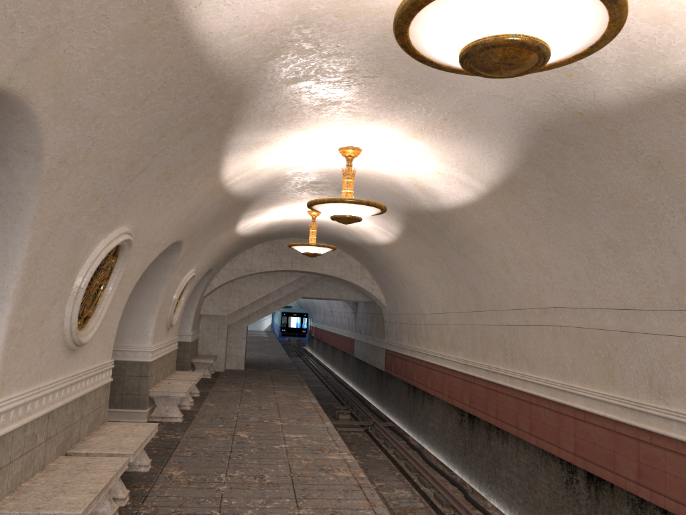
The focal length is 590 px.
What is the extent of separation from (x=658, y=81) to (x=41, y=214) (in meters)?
4.13

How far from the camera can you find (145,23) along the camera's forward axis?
3.09 metres

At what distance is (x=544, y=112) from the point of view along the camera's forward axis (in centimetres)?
506

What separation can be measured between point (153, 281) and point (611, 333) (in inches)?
270

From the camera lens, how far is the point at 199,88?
14.1 ft

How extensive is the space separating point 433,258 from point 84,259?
7198 mm

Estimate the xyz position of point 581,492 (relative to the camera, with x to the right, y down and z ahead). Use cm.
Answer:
(286, 281, 712)

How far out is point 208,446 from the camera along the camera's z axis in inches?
324

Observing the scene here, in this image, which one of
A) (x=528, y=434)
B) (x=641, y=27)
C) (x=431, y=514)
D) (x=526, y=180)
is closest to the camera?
(x=641, y=27)

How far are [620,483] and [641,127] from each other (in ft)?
12.6

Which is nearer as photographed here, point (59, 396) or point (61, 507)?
point (61, 507)

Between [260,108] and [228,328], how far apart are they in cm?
1424

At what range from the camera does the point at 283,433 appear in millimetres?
9426

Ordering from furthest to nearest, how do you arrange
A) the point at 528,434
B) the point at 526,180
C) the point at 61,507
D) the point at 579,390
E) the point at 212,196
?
the point at 528,434 > the point at 212,196 > the point at 579,390 > the point at 526,180 > the point at 61,507

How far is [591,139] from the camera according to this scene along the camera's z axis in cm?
500

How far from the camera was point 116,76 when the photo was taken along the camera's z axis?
3358 mm

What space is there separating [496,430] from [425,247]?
3.42m

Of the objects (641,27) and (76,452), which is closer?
(641,27)

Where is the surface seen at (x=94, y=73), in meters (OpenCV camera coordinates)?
(-1.32, -0.97, 3.15)

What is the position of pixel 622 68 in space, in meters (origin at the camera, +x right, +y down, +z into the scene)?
(1.91, -1.29, 4.06)

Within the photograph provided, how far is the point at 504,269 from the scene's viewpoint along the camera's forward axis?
851cm

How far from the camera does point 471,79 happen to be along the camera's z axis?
4990 millimetres

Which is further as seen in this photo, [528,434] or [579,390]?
[528,434]
